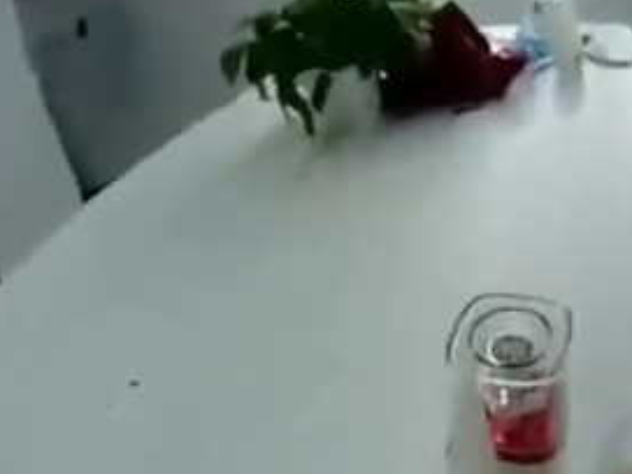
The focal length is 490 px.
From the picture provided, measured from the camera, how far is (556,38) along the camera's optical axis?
106.2 cm

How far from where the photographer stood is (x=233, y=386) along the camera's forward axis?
40.7 cm

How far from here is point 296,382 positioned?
0.390 metres

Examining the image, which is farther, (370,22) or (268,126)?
(268,126)

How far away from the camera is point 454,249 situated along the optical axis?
48.0 centimetres

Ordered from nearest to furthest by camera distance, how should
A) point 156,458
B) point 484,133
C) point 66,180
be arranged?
point 156,458 < point 484,133 < point 66,180

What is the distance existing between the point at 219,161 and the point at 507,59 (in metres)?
0.583

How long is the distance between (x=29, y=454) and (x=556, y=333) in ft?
1.700

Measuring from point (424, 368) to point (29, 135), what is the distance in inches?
109.48

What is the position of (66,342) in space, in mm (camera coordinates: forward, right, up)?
(565, -327, -121)

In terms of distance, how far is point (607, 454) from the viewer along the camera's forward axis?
245mm

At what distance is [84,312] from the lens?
24.08 inches

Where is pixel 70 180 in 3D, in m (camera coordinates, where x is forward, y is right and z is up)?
(2.699, -1.493, 0.368)

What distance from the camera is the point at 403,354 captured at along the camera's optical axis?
38.0cm

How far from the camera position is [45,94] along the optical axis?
311.8 centimetres

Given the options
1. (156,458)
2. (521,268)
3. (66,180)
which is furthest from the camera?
(66,180)

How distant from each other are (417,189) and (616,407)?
1.300 feet

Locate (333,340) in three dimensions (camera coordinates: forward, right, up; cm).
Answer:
(42.1, 1.4, -8.9)

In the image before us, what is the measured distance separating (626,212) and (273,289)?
38.7cm

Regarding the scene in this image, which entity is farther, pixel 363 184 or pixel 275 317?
pixel 363 184

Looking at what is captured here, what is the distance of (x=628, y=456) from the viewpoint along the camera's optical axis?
237mm

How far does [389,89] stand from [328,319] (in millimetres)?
634

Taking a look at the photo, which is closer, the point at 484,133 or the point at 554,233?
the point at 554,233
